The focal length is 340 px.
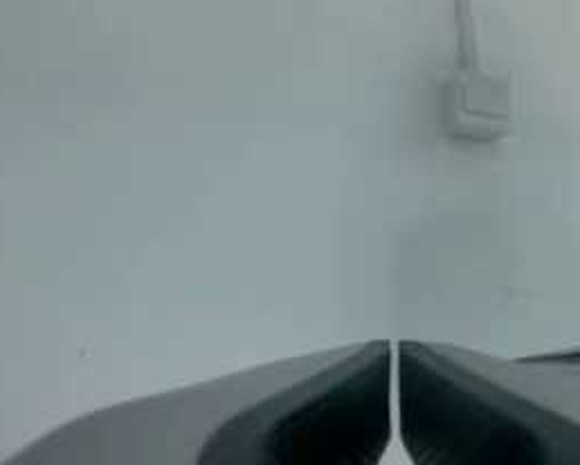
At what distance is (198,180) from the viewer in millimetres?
436

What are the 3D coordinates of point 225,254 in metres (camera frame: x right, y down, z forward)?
(-0.077, 0.027, 0.424)

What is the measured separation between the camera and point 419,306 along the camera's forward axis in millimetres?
395

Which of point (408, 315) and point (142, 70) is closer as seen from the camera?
point (408, 315)

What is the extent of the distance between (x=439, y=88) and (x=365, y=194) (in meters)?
0.195

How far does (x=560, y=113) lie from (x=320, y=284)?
1.503ft

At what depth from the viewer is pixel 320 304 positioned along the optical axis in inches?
16.04

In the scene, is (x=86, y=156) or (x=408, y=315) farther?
(x=86, y=156)

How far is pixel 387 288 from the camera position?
40.1 centimetres

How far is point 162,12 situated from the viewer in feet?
1.539

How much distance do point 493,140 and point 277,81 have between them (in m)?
0.317

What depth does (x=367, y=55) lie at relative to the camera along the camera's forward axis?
43.3cm

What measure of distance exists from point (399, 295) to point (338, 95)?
0.902ft

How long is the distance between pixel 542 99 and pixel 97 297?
697 millimetres

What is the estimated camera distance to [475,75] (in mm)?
379

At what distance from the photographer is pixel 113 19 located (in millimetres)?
476

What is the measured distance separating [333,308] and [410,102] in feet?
0.963

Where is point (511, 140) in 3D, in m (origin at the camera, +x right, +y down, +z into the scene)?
(0.314, -0.129, 0.403)

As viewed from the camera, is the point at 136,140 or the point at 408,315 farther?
the point at 136,140

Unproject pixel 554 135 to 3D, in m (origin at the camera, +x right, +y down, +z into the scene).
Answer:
(0.397, -0.141, 0.396)

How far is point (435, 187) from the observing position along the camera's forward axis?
40.8 cm
